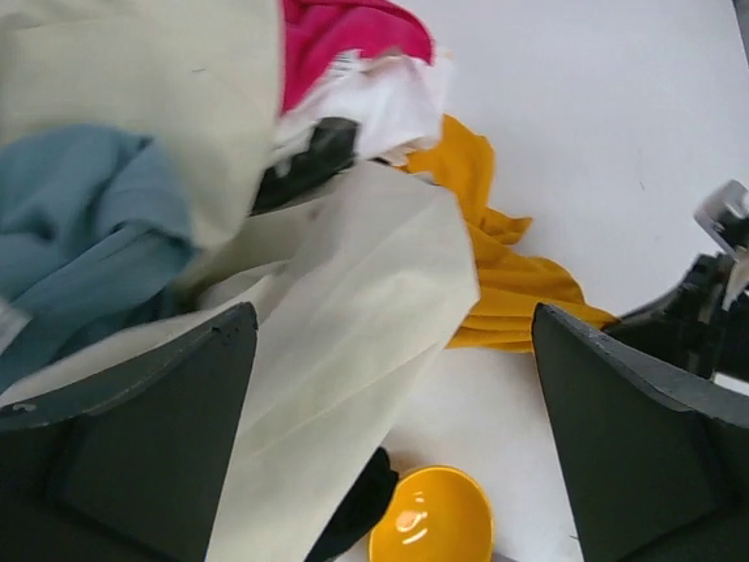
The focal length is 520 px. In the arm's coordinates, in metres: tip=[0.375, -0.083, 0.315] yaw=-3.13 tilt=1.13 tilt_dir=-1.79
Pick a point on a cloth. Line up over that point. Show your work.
Cloth: pixel (516, 284)
Going straight down, the gripper lands at: (322, 330)
Gap right in the picture ≈ 0.231 m
Gap up in the picture ≈ 0.054 m
Picture right, in the arm's axes = (cos(yaw), sin(yaw)) = (cos(-3.13), sin(-3.13)) = (-1.000, -0.012)
Picture up, in the arm's axes = (-sin(yaw), cos(yaw)) = (0.012, -1.000)
Move = gap right × picture right + gap up × picture up = 0.231 × (-1.000, -0.012) + 0.054 × (0.012, -1.000) = (-0.230, -0.057) m
Goal = tip + move = (0.375, -0.083) + (-0.230, -0.057) = (0.145, -0.140) m
Distance to move = √((-0.230)² + (-0.057)²) = 0.237 m
Lined up already (within 0.02 m)? 0.237 ≥ 0.02, so no
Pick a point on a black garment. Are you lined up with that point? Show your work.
Black garment: pixel (362, 509)
Going straight down, the gripper lands at: (322, 330)
Gap right in the picture ≈ 0.086 m
Gap up in the picture ≈ -0.117 m
Picture right, in the arm's axes = (cos(yaw), sin(yaw)) = (cos(-3.13), sin(-3.13)) = (-1.000, -0.012)
Picture up, in the arm's axes = (-sin(yaw), cos(yaw)) = (0.012, -1.000)
Move = gap right × picture right + gap up × picture up = 0.086 × (-1.000, -0.012) + (-0.117) × (0.012, -1.000) = (-0.087, 0.116) m
Goal = tip + move = (0.375, -0.083) + (-0.087, 0.116) = (0.288, 0.033) m
Distance to move = √((-0.087)² + 0.116²) = 0.145 m
Lined up (within 0.02 m)? 0.145 ≥ 0.02, so no
